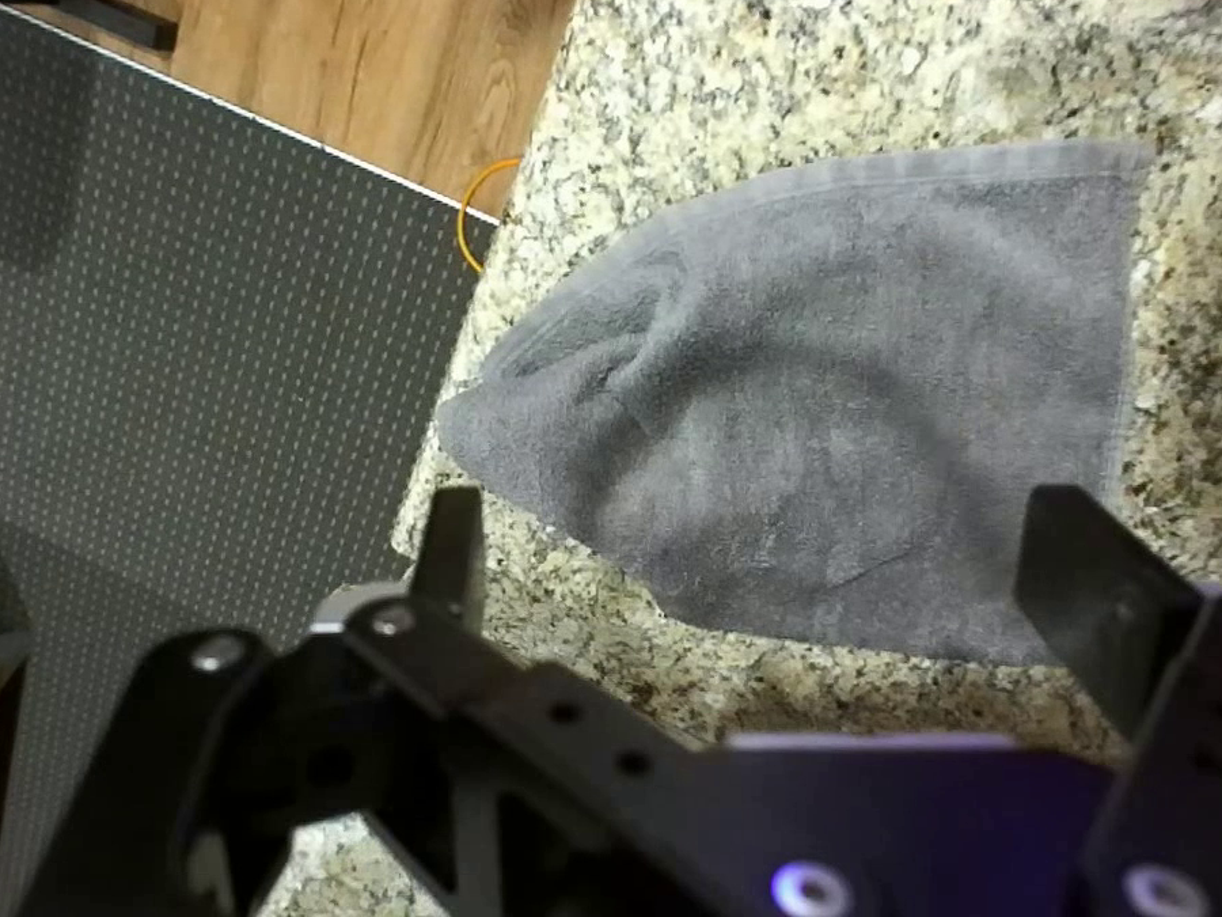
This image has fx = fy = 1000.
width of the grey towel located at column 781, row 402 in scene (inches) = 14.4
